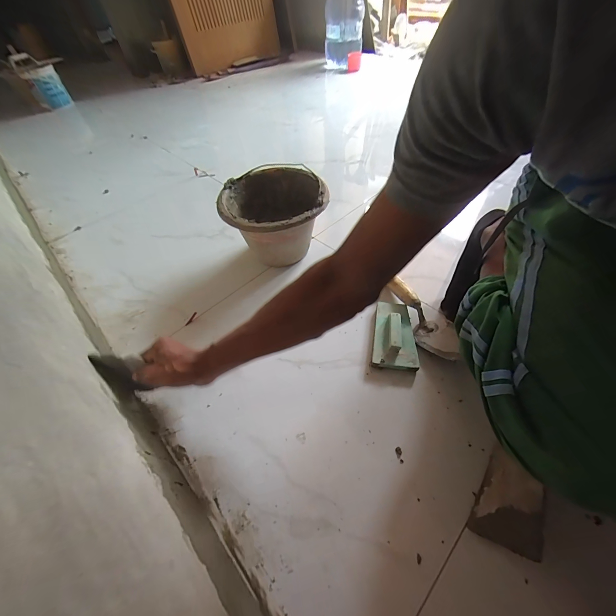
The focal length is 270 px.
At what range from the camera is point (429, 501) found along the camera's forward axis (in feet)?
1.29

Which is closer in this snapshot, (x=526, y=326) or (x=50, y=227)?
(x=526, y=326)

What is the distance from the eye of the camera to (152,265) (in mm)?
724

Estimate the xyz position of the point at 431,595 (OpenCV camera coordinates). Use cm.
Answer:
(15.2, 35.3, 33.6)

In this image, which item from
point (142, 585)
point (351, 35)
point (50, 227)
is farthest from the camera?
point (351, 35)

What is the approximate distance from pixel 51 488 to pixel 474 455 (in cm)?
50.5

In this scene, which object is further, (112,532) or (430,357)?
(430,357)

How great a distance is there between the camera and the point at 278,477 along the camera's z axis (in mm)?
422

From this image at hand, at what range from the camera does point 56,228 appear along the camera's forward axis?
0.89 metres

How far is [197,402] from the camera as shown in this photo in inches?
19.87

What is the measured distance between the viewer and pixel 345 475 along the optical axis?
16.56 inches

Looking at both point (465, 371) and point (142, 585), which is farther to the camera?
point (465, 371)

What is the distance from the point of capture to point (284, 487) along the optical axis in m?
0.41

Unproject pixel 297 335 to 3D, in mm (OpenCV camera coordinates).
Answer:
(-15, 39, 396)

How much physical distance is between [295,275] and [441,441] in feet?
1.56

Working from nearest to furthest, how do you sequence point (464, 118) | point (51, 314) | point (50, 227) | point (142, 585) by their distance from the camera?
1. point (464, 118)
2. point (142, 585)
3. point (51, 314)
4. point (50, 227)

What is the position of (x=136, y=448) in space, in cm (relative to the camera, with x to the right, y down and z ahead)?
(-23.1, 18.9, 36.8)

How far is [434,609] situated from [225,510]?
29.2 cm

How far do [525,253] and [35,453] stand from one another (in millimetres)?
552

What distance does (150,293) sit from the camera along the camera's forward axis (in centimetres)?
67.7

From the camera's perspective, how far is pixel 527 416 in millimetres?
261

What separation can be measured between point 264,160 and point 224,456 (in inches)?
77.41

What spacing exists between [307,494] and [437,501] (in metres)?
0.19
